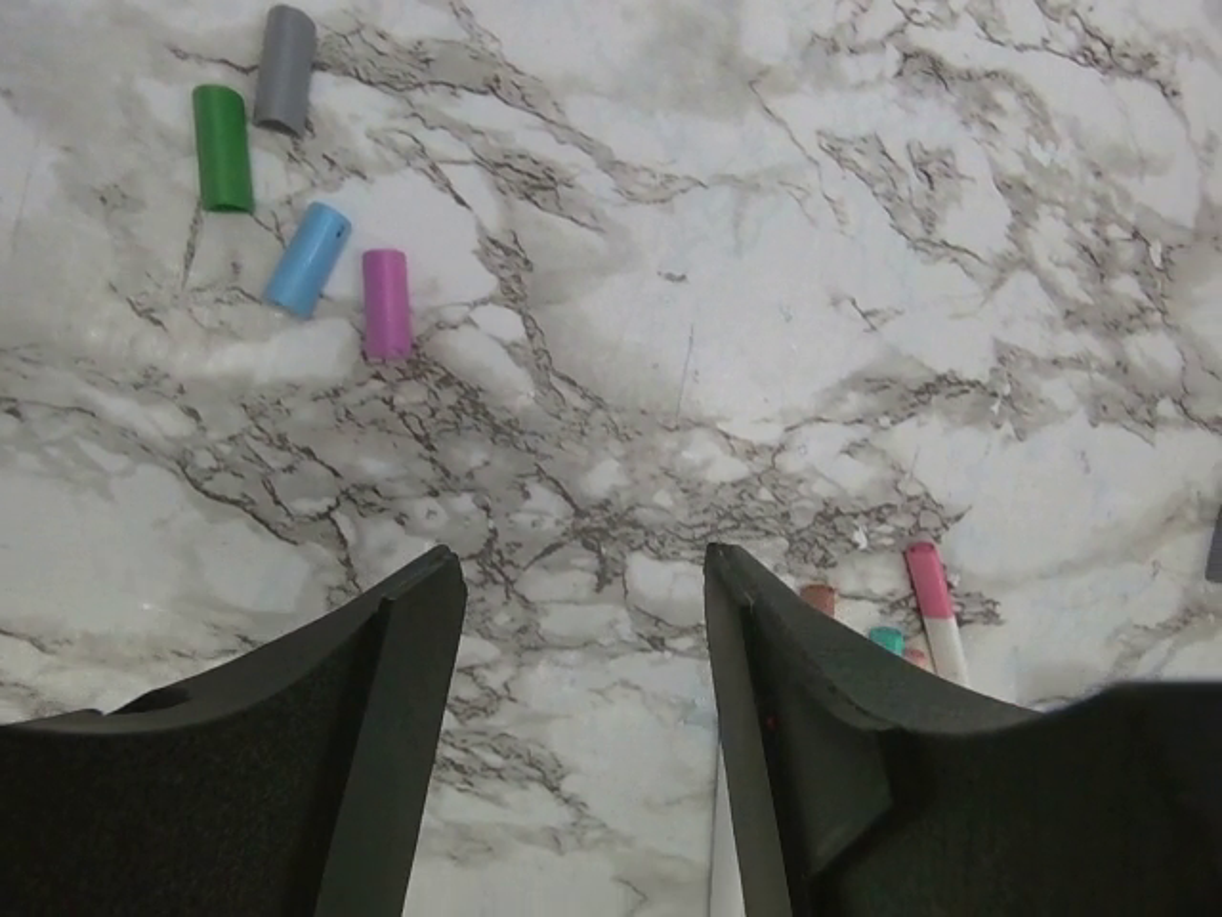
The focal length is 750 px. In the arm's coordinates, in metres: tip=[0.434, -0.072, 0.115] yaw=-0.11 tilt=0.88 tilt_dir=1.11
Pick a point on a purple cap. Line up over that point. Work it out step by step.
Purple cap: at (384, 266)
Spot straight below the gripper: (475, 508)
Gap right in the image ≈ -0.027 m
Gap up in the image ≈ 0.071 m
Image right, in the arm's axes = (cos(yaw), sin(yaw)) = (cos(-0.11), sin(-0.11)) = (0.994, -0.110)
Image up, in the arm's axes = (-sin(yaw), cos(yaw)) = (0.110, 0.994)
Move = gap right × image right + gap up × image up = -0.027 × (0.994, -0.110) + 0.071 × (0.110, 0.994) = (-0.019, 0.074) m
Goal = tip + move = (0.434, -0.072) + (-0.019, 0.074) = (0.415, 0.002) m
Distance to move = √((-0.019)² + 0.074²) = 0.076 m
Lined up already (within 0.02 m)? 0.076 ≥ 0.02, so no
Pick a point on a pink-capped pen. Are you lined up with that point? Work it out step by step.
Pink-capped pen: at (923, 558)
Spot straight below the gripper: (475, 508)
Gap right in the image ≈ 0.179 m
Gap up in the image ≈ -0.028 m
Image right, in the arm's axes = (cos(yaw), sin(yaw)) = (cos(-0.11), sin(-0.11)) = (0.994, -0.110)
Image up, in the arm's axes = (-sin(yaw), cos(yaw)) = (0.110, 0.994)
Move = gap right × image right + gap up × image up = 0.179 × (0.994, -0.110) + (-0.028) × (0.110, 0.994) = (0.175, -0.048) m
Goal = tip + move = (0.434, -0.072) + (0.175, -0.048) = (0.609, -0.120) m
Distance to move = √(0.175² + (-0.048)²) = 0.181 m
Lined up (within 0.02 m)? 0.181 ≥ 0.02, so no
